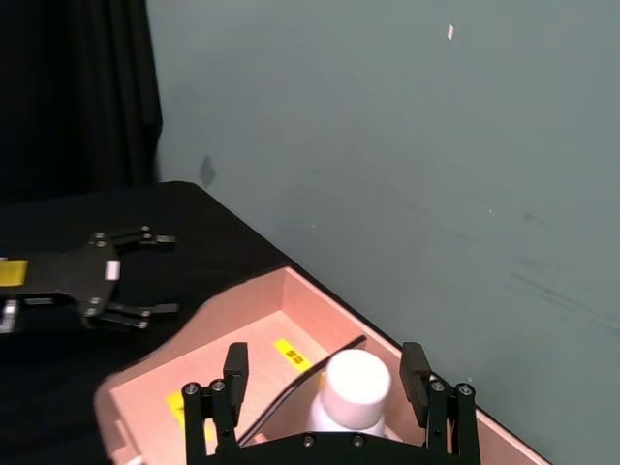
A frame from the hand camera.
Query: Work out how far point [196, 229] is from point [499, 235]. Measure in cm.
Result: 50.7
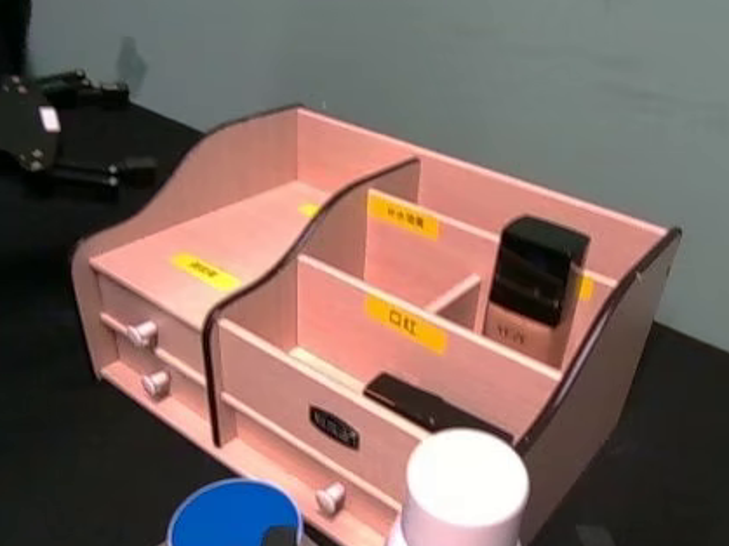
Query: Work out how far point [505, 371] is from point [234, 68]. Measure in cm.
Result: 58.4
